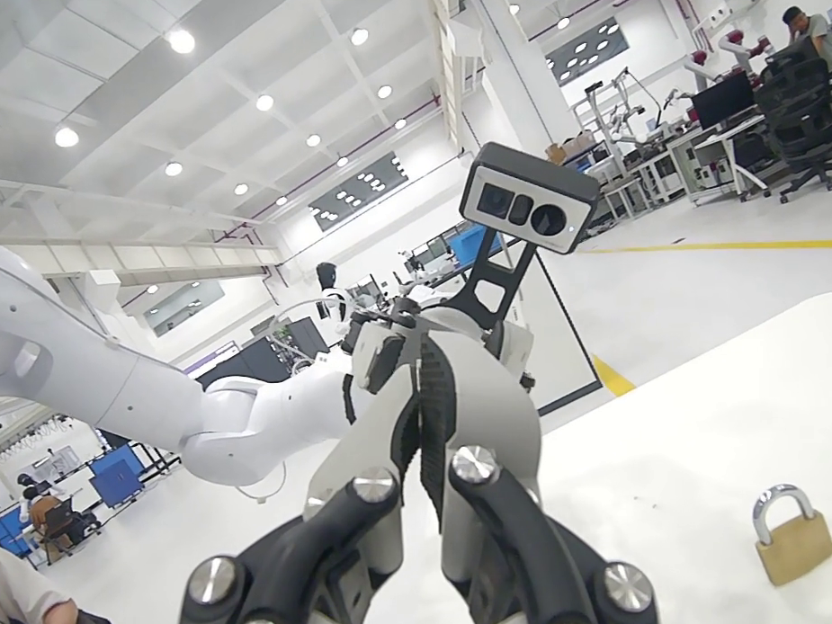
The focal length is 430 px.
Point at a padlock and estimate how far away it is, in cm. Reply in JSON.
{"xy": [793, 538], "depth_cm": 24.7}
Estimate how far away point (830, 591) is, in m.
0.23
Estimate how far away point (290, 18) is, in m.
4.26
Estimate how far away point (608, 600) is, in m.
0.07
